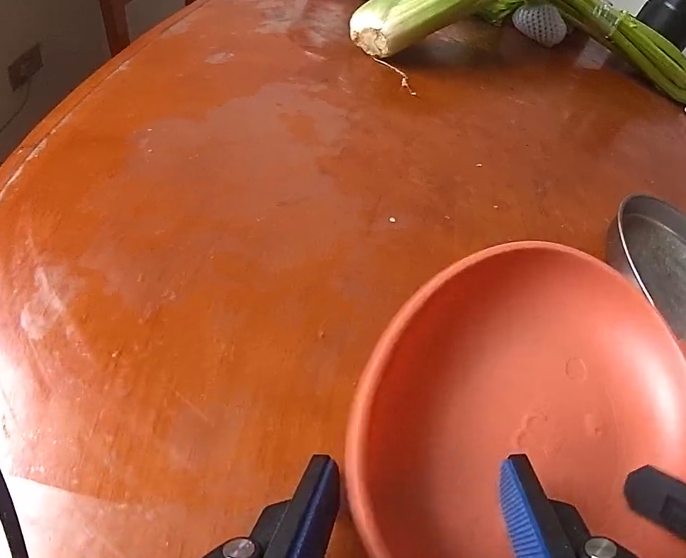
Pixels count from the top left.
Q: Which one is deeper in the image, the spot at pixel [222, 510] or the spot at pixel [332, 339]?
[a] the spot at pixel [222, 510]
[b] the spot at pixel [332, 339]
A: [b] the spot at pixel [332, 339]
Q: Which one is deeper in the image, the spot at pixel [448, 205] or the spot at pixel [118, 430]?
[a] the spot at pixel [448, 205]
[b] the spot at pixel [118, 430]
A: [a] the spot at pixel [448, 205]
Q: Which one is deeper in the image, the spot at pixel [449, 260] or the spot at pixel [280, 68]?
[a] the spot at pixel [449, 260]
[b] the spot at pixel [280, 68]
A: [b] the spot at pixel [280, 68]
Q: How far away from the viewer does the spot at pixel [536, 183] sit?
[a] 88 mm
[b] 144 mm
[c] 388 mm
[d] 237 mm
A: [d] 237 mm
